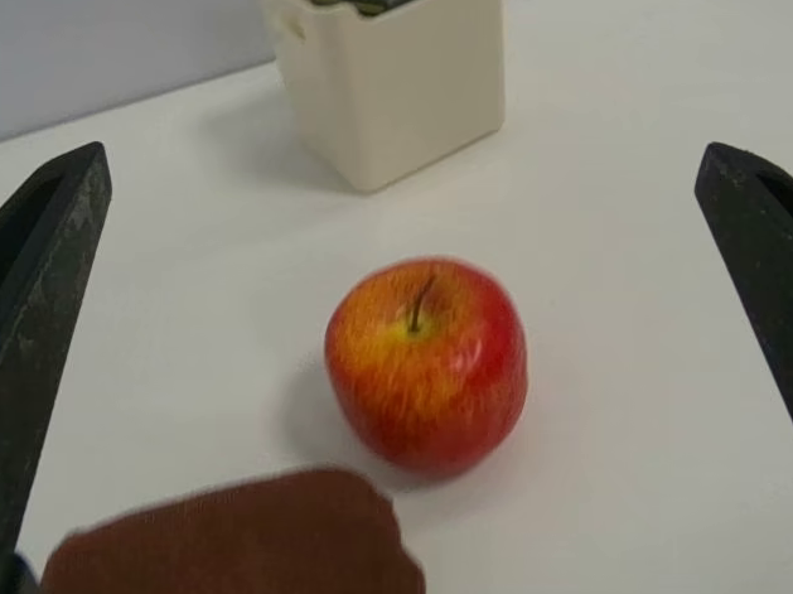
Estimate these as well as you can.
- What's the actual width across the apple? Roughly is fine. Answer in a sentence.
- It measures about 7 cm.
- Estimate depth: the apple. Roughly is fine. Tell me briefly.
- Looks like 29 cm.
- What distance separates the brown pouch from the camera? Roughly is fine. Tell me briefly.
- About 25 cm.
